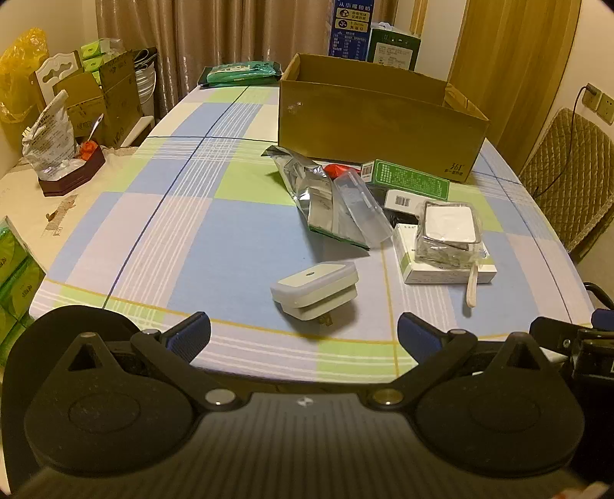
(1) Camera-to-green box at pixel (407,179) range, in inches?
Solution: approximately 13.9 inches
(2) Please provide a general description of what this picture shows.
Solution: The picture shows a table with a checked covering that holds a large open cardboard box, a silver foil bag, several small packages and a white object, with black gripper parts in the foreground.
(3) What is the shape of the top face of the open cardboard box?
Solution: The opening of the cardboard box is roughly rectangular.
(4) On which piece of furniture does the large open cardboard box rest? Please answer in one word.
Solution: Table
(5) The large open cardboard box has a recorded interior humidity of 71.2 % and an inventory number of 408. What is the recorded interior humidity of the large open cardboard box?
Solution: The recorded interior humidity of the large open cardboard box is 71.2 %.
